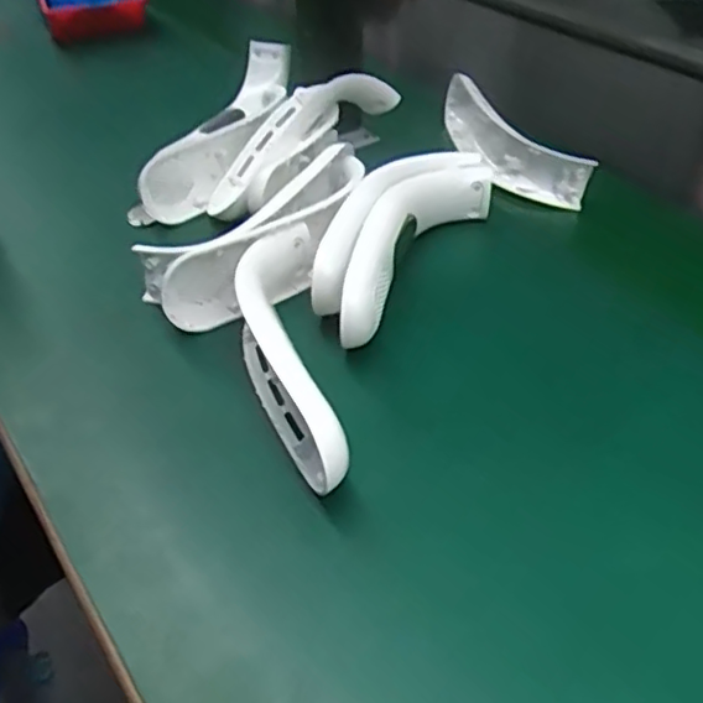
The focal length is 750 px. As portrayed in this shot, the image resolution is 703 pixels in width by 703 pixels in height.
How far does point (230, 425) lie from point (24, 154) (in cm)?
53.9

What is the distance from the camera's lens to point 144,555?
352mm

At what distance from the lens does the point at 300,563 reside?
34.2cm

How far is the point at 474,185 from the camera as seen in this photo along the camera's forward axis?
54.7cm

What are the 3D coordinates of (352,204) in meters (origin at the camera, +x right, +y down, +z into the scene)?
(0.000, -0.096, 0.494)

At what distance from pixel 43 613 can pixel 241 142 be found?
84.7 centimetres

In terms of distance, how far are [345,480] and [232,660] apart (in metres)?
0.10

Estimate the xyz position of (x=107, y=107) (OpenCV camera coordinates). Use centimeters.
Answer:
(-30.2, -30.2, 93.0)

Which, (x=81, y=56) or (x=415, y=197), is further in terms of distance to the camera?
(x=81, y=56)

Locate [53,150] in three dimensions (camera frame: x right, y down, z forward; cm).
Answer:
(-33.8, -22.8, 85.5)

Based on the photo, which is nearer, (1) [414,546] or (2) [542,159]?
(1) [414,546]

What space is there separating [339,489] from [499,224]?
30.2 cm

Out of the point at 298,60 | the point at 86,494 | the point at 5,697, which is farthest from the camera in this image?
the point at 5,697

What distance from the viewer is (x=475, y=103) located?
678mm

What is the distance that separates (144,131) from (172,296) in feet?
2.05

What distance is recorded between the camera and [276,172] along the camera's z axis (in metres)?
0.55

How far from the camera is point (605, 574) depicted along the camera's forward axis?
0.35m

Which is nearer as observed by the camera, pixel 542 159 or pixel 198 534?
pixel 198 534

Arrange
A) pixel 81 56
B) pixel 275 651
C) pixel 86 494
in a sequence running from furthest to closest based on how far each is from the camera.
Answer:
pixel 81 56 → pixel 86 494 → pixel 275 651

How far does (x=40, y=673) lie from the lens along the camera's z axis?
1.11m

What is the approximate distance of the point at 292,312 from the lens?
487 millimetres

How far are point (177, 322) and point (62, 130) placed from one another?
0.52 meters

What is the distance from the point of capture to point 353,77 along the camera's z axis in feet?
1.98
